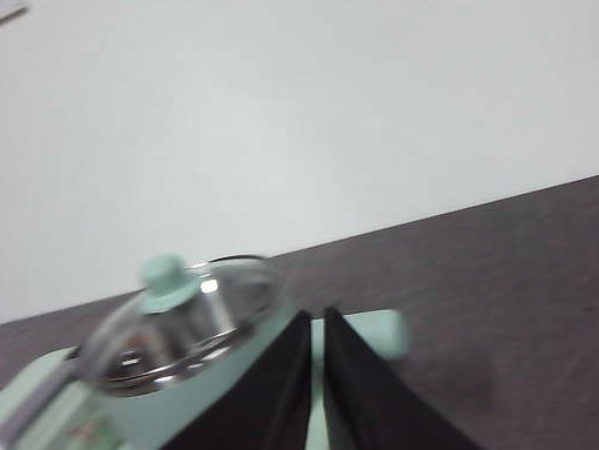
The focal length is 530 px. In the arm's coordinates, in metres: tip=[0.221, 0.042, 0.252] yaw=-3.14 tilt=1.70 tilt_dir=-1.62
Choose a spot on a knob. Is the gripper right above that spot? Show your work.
Knob: pixel (170, 281)
Where the gripper would land: below the picture
Gap right in the picture ≈ -0.127 m
Gap up in the picture ≈ 0.238 m
Picture right, in the arm's axes = (cos(yaw), sin(yaw)) = (cos(-3.14), sin(-3.14)) = (-1.000, -0.002)
Picture up, in the arm's axes = (-sin(yaw), cos(yaw)) = (0.002, -1.000)
Move = gap right * picture right + gap up * picture up = -0.127 * (-1.000, -0.002) + 0.238 * (0.002, -1.000) = (0.127, -0.238) m
Goal = tip + move = (0.221, 0.042) + (0.127, -0.238) = (0.348, -0.196) m
Length of the move = sqrt(0.127^2 + (-0.238)^2) = 0.270 m
Lined up (within 0.02 m)? 0.270 >= 0.02, so no
